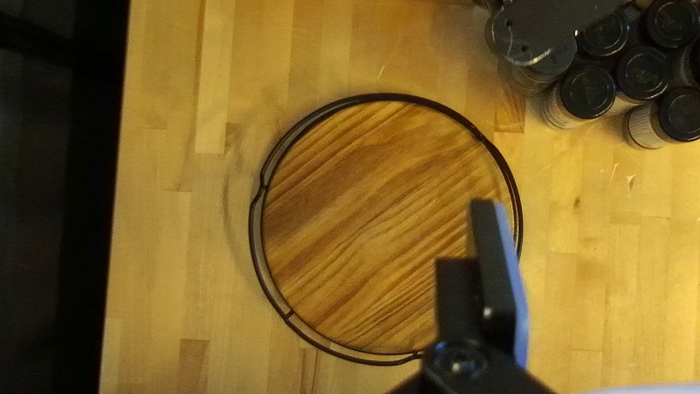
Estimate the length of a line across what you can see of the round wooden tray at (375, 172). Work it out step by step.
Actual size ≈ 24.4 cm
Opposite edges: (283, 317), (467, 121)
Apparent size = √((467 − 283)² + (317 − 121)²) = 269 px
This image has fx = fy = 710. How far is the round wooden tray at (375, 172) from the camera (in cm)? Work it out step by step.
Depth = focal length × actual size ÷ apparent size = 710 × 24.4 ÷ 269 = 64.4 cm
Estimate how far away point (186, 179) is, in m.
0.677
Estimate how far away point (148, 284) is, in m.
0.675
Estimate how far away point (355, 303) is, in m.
0.646
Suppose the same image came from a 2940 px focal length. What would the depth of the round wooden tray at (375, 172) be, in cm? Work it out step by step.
Depth = focal length × actual size ÷ apparent size = 2940 × 24.4 ÷ 269 = 266.7 cm
